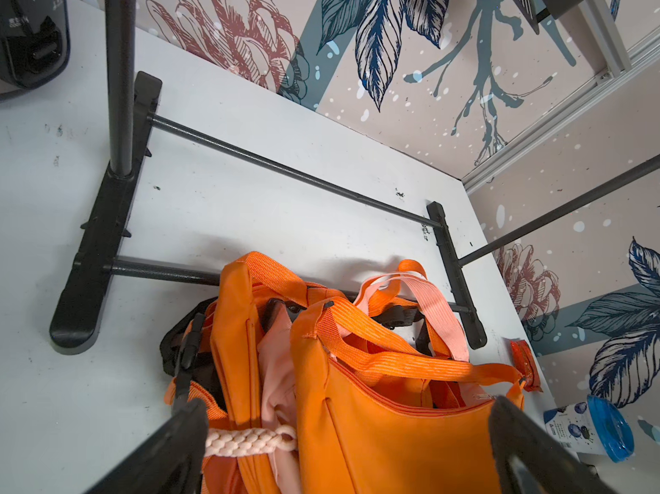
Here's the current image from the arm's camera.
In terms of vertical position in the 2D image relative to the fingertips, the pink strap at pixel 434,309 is further up.
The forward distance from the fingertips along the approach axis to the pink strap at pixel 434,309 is 29.3 cm.
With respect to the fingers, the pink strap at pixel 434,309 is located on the right.
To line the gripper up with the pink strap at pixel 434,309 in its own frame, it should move 13.8 cm right and 19.2 cm down.
